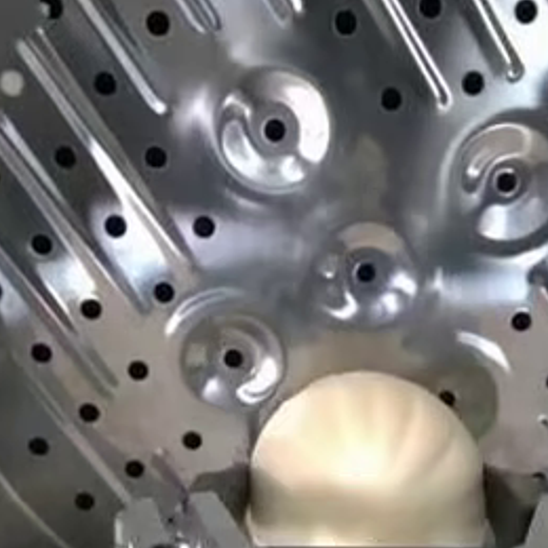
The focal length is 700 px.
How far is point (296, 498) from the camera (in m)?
0.23
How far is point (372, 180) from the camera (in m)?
0.21
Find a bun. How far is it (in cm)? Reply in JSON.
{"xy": [365, 462], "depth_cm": 22.7}
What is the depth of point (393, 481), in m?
0.23
